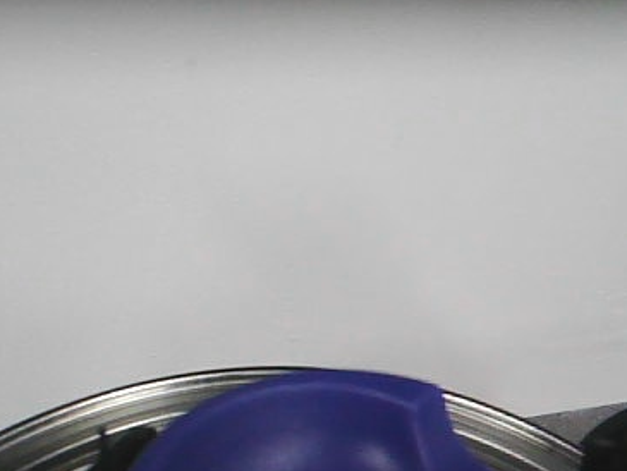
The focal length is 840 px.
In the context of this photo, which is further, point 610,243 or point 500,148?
point 610,243

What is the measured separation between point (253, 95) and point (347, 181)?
66 mm

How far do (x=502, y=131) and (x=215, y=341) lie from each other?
185 millimetres

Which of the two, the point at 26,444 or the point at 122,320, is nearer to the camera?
the point at 26,444

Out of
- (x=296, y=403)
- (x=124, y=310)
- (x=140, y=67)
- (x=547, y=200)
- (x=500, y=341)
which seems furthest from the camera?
(x=500, y=341)

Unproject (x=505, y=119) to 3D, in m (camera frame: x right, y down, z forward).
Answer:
(0.099, -0.060, 0.433)

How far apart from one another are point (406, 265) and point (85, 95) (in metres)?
0.185

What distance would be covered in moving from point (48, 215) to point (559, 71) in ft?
0.847

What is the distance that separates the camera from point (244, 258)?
0.431m

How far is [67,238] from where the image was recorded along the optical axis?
40.2cm

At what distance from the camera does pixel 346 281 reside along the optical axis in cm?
45.1

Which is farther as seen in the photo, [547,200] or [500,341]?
[500,341]

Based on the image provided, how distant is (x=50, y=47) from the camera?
0.364 meters

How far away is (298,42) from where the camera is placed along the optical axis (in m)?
0.388

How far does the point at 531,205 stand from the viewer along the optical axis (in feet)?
1.509

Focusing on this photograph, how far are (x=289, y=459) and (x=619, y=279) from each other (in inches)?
17.00

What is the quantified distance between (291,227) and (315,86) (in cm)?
7.3

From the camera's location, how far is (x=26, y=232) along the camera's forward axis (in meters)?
0.396

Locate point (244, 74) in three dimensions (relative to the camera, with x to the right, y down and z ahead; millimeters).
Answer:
(-31, -73, 389)

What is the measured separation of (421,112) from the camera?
0.419m

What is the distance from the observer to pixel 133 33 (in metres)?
0.369

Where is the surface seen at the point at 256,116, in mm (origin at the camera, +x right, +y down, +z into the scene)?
(-26, -56, 399)

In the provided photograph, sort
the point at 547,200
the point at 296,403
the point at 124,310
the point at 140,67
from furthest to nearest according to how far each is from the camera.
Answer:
1. the point at 547,200
2. the point at 124,310
3. the point at 140,67
4. the point at 296,403
